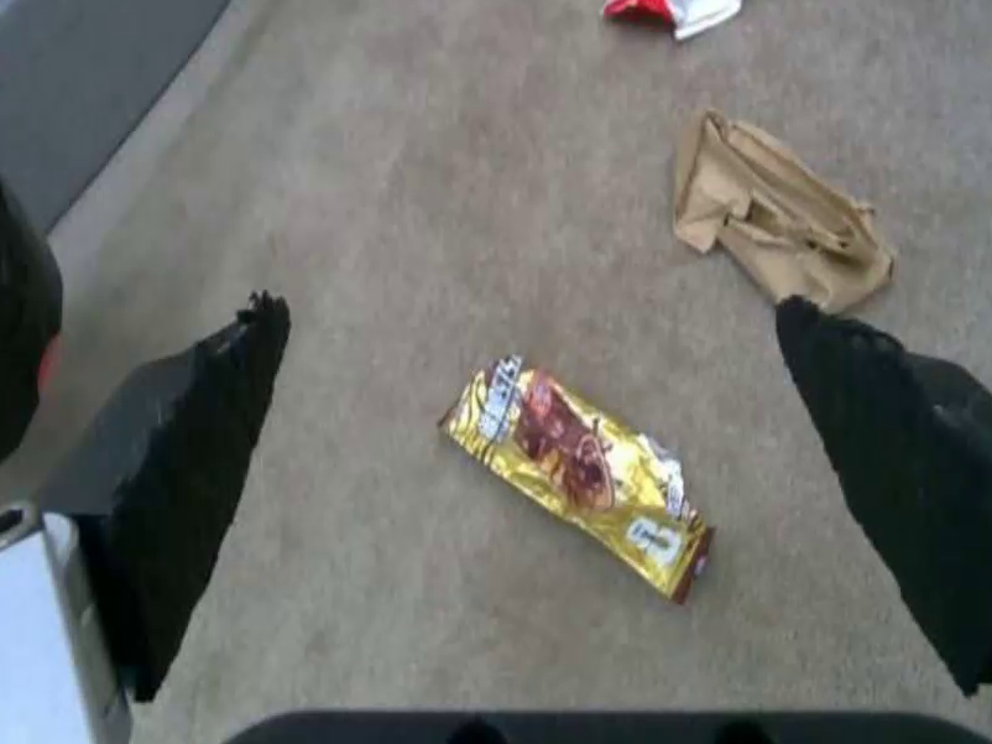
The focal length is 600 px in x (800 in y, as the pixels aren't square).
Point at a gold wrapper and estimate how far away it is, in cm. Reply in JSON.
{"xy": [594, 472], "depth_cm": 41.4}
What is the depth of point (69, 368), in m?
0.644
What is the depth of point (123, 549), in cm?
7.4
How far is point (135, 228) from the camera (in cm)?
72.8
